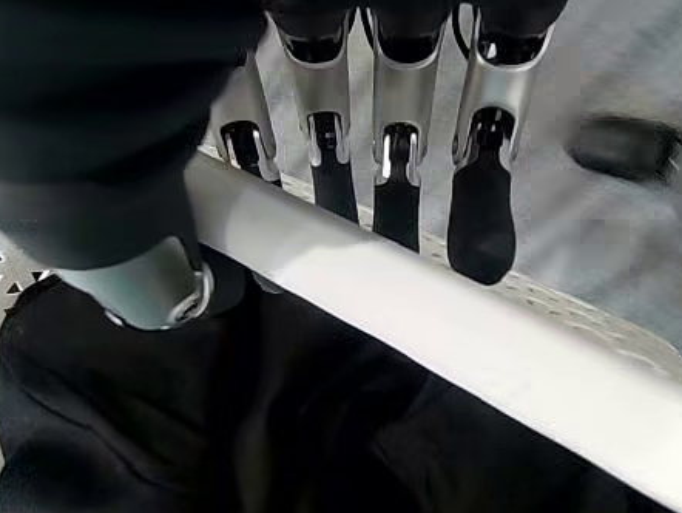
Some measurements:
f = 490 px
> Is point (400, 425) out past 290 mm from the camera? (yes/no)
no
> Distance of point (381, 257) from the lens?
~86 mm
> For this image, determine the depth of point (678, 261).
~559 mm
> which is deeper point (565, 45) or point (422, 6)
point (565, 45)
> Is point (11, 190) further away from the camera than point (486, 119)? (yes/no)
no
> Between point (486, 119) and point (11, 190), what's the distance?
~94 mm
